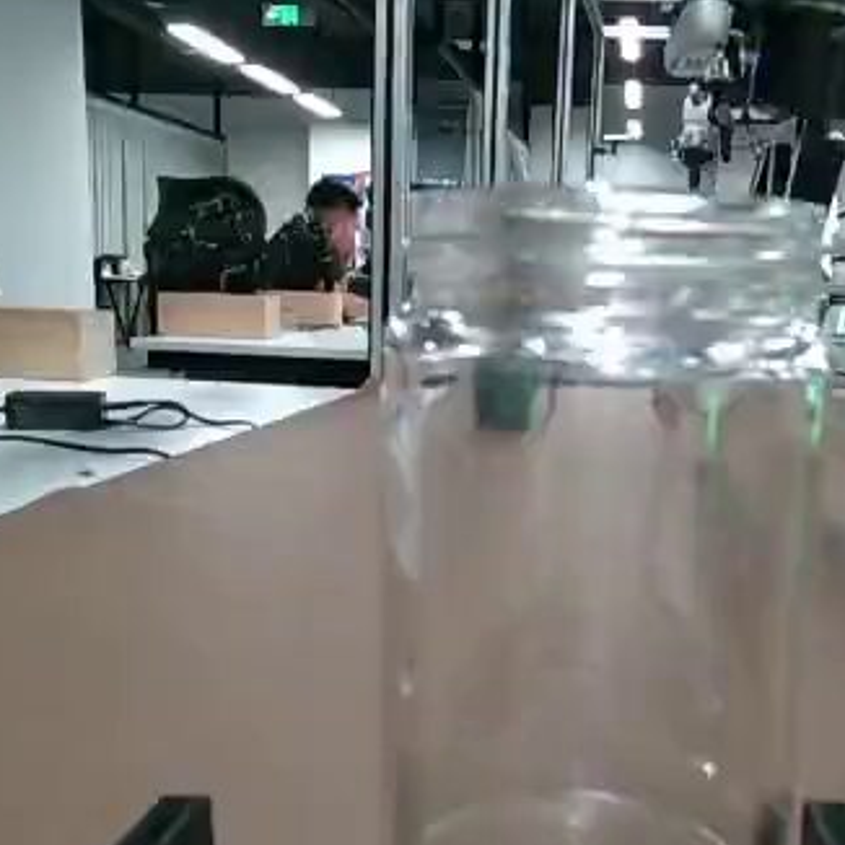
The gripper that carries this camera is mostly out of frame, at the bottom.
Q1. Camera frame question: should the TCP go up or down to point at the bottle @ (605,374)? Answer in a sentence.
A1. In the wrist camera image, pointing straight at the bottle requires the gripper to move up.

Q2. How far is the bottle displaced sideways from the gripper fingers? Answer in a sentence.
A2. To line the gripper up with the bottle, it needs to move 13mm right.

